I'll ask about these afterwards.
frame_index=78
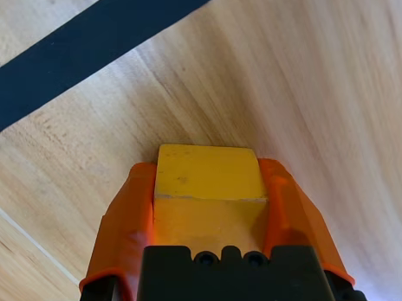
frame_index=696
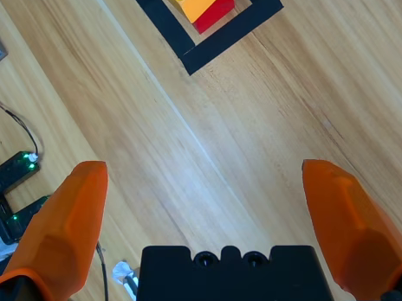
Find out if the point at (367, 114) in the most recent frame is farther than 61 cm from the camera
no
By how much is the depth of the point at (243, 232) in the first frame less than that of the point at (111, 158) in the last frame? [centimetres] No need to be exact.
20 cm
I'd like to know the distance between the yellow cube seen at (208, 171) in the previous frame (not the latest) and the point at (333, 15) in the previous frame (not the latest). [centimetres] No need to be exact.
7 cm
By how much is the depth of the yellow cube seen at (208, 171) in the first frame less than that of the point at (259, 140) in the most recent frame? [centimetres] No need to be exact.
17 cm
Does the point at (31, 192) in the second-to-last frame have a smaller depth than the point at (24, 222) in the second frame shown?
yes
